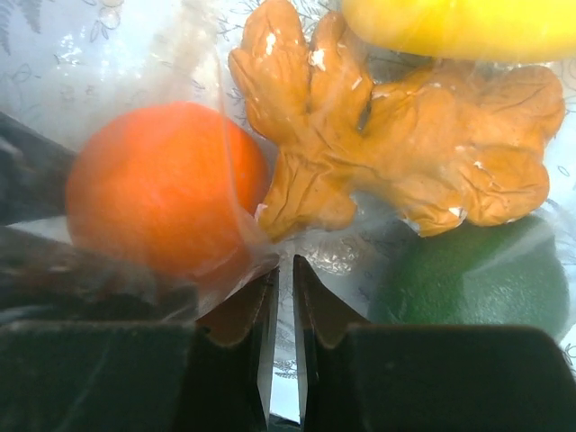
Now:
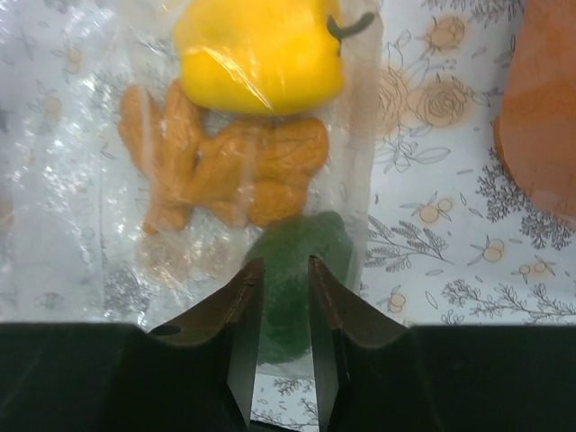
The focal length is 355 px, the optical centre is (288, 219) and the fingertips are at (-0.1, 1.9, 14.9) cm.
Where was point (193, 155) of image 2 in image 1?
[364, 102]
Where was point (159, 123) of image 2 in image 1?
[309, 53]
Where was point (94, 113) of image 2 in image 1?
[185, 16]
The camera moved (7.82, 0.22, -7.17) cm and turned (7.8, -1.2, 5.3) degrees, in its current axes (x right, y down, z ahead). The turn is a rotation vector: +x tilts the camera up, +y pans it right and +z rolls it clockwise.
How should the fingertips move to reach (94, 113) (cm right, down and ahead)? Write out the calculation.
Same point in image 1: (185, 16)
Lens distortion: small
Without the rotation = (185, 16) rotated by (-7.8, 1.2, -5.3) degrees = (184, 86)
Disparity in x = 184 - 94 = 90 px
Pixels from centre = 184 - 288 = -104 px
Depth = (focal length * move right - pixels from centre * move ahead) / disparity = (355 * 7.82 - (-104) * (-7.17)) / 90 = (2776.1 - 745.68) / 90 = 2030.42 / 90 = 22.6 cm
Right of the camera ~ -12.5 cm
Down from the camera ~ -6.8 cm
Offset = (right, down, depth) - fingertips = (-12.5, -6.8, 22.6) - (-0.1, 1.9, 14.9) = (-12.4, -8.7, 7.7) cm
Between the fingers? no
